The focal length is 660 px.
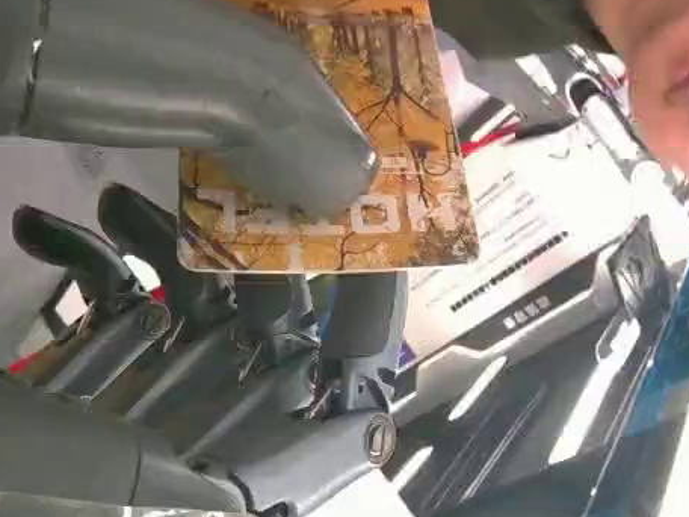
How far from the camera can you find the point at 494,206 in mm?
6917

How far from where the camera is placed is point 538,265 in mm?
6768

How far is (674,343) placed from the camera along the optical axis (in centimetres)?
422.2

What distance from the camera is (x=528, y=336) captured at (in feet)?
22.13

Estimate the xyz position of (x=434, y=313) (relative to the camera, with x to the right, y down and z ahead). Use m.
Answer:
(1.023, 0.637, 7.445)

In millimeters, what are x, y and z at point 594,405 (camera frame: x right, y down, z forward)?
(1620, 958, 4168)

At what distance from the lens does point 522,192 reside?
6750mm

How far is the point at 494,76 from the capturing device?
3.38 m

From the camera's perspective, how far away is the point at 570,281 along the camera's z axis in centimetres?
660.6

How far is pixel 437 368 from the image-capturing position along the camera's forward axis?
7061 millimetres

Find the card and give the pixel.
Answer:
(404, 103)
